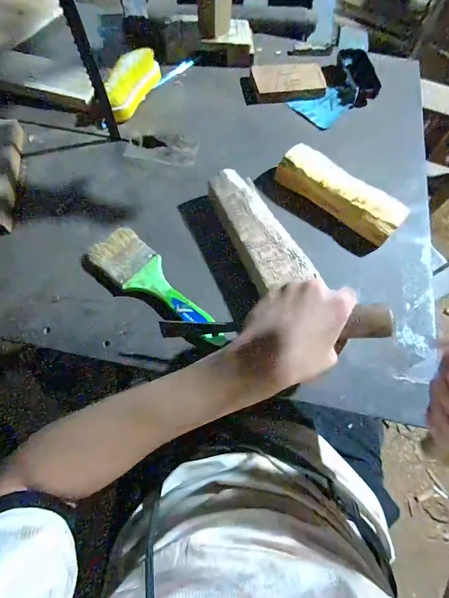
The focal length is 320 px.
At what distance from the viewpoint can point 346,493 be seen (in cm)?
41.7

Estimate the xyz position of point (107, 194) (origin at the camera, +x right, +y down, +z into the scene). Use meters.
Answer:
(-0.163, -0.146, 0.454)

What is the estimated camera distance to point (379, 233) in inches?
16.43

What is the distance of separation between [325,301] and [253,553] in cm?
25.2

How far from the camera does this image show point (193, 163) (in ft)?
1.565

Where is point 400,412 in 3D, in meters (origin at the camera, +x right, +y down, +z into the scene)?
(0.191, 0.123, 0.352)

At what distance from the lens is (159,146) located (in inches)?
19.22

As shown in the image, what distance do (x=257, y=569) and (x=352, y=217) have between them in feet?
1.319

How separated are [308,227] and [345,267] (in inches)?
2.90

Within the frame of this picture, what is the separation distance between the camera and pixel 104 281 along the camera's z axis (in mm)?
391

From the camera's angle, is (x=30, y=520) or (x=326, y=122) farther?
(x=326, y=122)

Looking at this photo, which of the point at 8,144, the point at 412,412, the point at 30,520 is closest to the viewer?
the point at 30,520

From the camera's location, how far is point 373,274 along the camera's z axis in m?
0.432

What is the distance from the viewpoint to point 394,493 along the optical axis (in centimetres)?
101.0

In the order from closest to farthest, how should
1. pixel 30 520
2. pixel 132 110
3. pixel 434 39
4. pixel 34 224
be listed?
1. pixel 30 520
2. pixel 34 224
3. pixel 132 110
4. pixel 434 39

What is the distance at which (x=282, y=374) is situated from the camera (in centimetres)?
28.3

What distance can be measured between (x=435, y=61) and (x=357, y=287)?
995mm

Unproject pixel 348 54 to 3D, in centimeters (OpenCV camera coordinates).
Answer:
(21.7, -43.0, 57.1)

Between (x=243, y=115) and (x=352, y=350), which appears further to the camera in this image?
(x=243, y=115)

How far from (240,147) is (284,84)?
145mm

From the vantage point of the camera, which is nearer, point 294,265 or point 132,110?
point 294,265

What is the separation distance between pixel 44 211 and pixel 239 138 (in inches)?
11.83

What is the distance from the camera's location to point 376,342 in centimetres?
39.1
